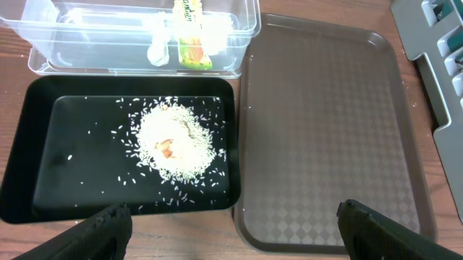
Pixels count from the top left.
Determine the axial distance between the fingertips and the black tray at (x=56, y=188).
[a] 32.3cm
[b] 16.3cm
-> [b]
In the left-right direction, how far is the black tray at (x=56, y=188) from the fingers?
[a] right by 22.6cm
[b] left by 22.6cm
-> [b]
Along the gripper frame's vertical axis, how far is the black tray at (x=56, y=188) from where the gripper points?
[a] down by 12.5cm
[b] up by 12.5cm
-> [a]
